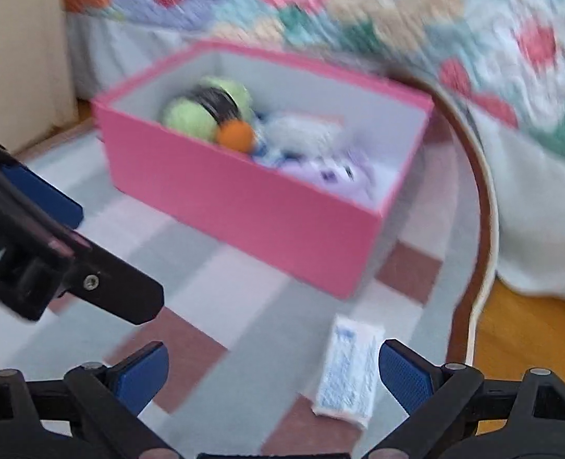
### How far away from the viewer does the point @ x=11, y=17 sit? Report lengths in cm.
33.5 cm

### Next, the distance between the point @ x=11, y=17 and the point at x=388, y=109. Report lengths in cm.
46.8 cm

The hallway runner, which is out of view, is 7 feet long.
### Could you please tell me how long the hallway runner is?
The hallway runner is 7 feet long.

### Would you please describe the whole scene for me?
An open pink box with a white interior holds several colourful, soft-looking items, and it sits on a checked rug in grey, white and reddish brown. A small white packet lies on the rug near the gripper's dark fingers. Floral fabric hangs in the background, and some wooden floor shows at the right.

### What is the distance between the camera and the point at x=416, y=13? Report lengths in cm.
32.8 cm

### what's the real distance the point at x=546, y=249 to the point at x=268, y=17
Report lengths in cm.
43.0 cm

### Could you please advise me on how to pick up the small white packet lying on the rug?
Grip it gently by its two long sides and lift it straight up, so that it isn't crushed.

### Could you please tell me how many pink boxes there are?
There is one pink box.

